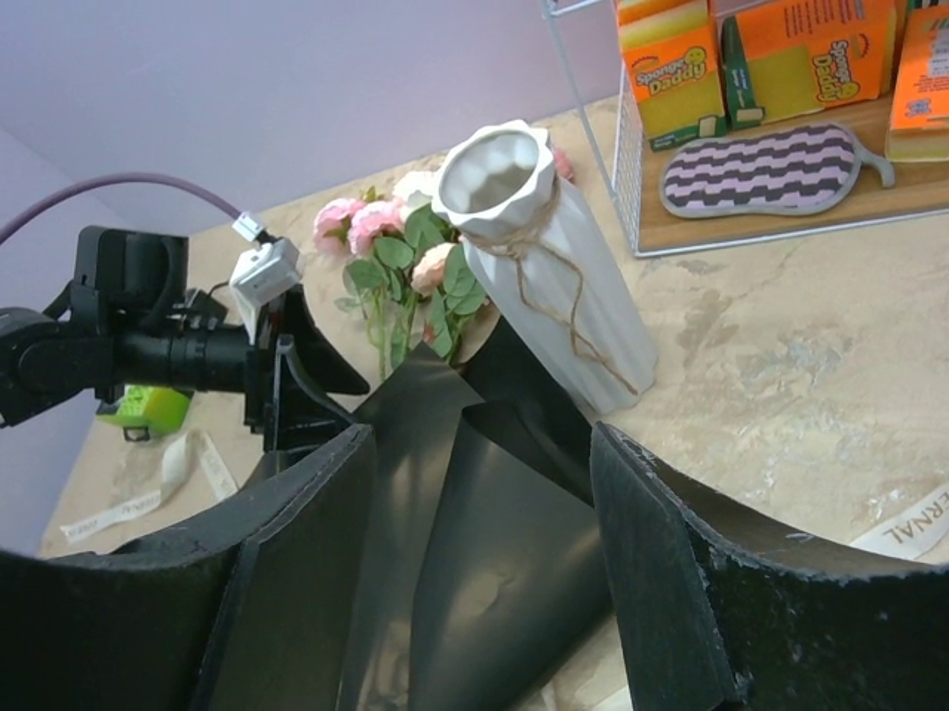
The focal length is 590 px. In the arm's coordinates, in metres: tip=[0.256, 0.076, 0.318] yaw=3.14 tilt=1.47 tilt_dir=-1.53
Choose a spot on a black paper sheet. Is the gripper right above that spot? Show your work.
Black paper sheet: pixel (482, 576)
Going straight down, the gripper lands at: (691, 620)
Gap right in the picture ≈ -0.112 m
Gap up in the picture ≈ 0.023 m
Picture right, in the arm's axes = (cos(yaw), sin(yaw)) = (cos(3.14), sin(3.14)) = (-1.000, 0.002)
Picture up, in the arm's axes = (-sin(yaw), cos(yaw)) = (-0.002, -1.000)
Move = gap right * picture right + gap up * picture up = -0.112 * (-1.000, 0.002) + 0.023 * (-0.002, -1.000) = (0.112, -0.023) m
Target = tip + move = (0.256, 0.076) + (0.112, -0.023) = (0.368, 0.053) m
Length of the move = sqrt(0.112^2 + (-0.023)^2) = 0.114 m
Lined up (within 0.02 m)? 0.114 >= 0.02, so no
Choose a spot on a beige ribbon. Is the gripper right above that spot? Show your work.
Beige ribbon: pixel (522, 240)
Going straight down, the gripper lands at: (691, 620)
Gap right in the picture ≈ -0.020 m
Gap up in the picture ≈ 0.156 m
Picture right, in the arm's axes = (cos(yaw), sin(yaw)) = (cos(3.14), sin(3.14)) = (-1.000, 0.002)
Picture up, in the arm's axes = (-sin(yaw), cos(yaw)) = (-0.002, -1.000)
Move = gap right * picture right + gap up * picture up = -0.020 * (-1.000, 0.002) + 0.156 * (-0.002, -1.000) = (0.020, -0.156) m
Target = tip + move = (0.256, 0.076) + (0.020, -0.156) = (0.276, -0.080) m
Length of the move = sqrt(0.020^2 + (-0.156)^2) = 0.157 m
Lined up (within 0.02 m)? 0.157 >= 0.02, so no
